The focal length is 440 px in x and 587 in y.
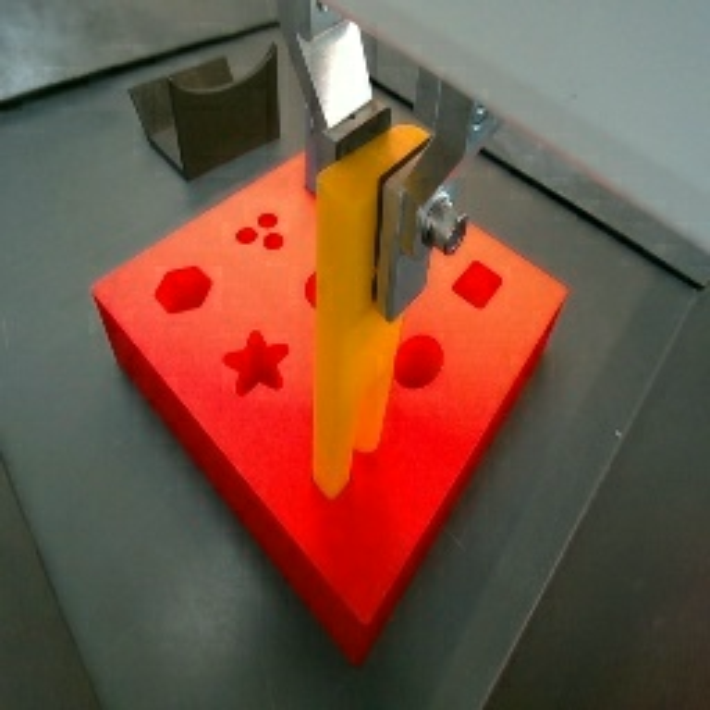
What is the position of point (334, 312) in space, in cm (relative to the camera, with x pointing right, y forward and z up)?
(-0.4, 14.5, 1.1)

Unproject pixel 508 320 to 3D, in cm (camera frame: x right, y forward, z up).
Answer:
(11.2, 29.9, 2.0)

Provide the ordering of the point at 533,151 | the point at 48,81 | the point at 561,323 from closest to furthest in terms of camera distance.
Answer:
the point at 561,323
the point at 533,151
the point at 48,81

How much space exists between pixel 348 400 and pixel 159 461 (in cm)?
15.6

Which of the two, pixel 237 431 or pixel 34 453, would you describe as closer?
pixel 237 431

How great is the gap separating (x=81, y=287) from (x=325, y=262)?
300 mm

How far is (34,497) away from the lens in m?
0.25

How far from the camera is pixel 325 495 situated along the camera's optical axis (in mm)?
219

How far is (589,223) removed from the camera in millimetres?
442

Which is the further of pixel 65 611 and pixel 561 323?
pixel 561 323

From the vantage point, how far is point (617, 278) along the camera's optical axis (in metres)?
0.40

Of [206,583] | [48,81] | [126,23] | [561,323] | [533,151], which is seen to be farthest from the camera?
[126,23]

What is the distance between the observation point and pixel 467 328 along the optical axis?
292mm

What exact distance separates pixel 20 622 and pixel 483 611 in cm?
23.1

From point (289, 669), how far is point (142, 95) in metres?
0.45

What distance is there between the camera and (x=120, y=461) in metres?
0.27

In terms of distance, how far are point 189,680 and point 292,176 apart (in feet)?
0.92

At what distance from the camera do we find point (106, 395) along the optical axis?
296mm

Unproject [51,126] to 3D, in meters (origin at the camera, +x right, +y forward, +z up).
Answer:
(-0.330, 0.480, 0.194)

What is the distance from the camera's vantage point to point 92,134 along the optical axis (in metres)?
0.47

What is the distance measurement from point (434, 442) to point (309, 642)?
10.3 centimetres

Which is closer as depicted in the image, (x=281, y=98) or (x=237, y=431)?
(x=237, y=431)

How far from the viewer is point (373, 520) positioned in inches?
8.44
